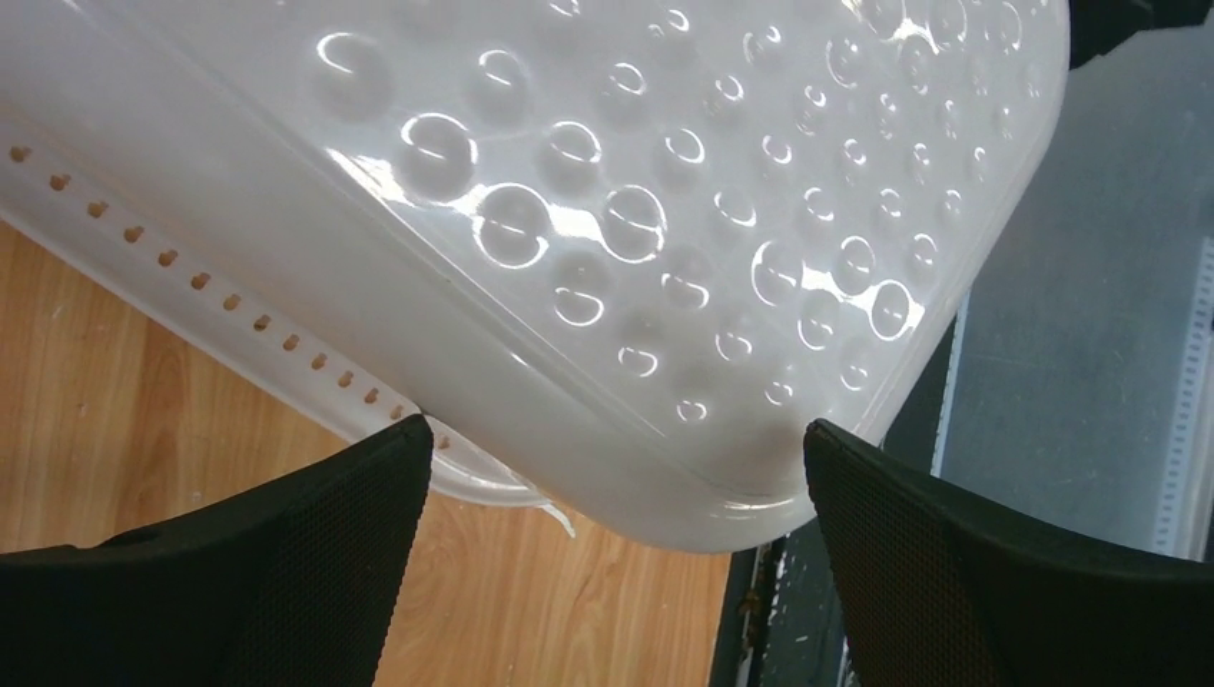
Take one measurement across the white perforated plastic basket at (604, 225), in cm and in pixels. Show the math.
Physical size ~ 28.2 cm
Edge pixels: (90, 275), (972, 275)
Size in the image = 972 - 90 = 882 px
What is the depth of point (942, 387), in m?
0.408
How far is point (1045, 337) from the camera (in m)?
0.462
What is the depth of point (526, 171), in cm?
12.1
